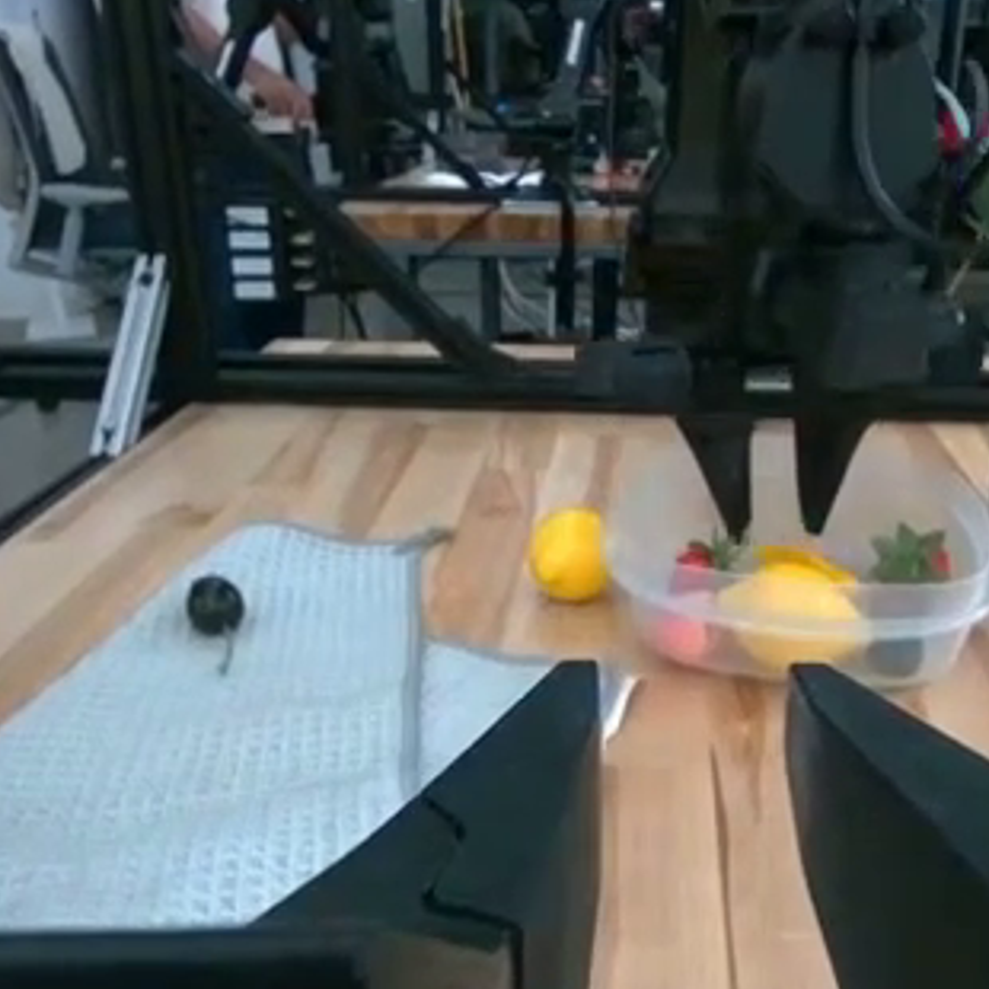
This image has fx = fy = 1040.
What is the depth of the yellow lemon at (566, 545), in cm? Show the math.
True size ≈ 4.1 cm
Edges: (566, 512), (566, 601)
Apparent size = 601 − 512 = 89 px
Distance = focal length × true size / apparent size = 1040 × 4.1 / 89 = 47.9 cm
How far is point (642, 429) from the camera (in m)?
0.724
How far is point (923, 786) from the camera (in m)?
0.078
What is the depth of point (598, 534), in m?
0.473
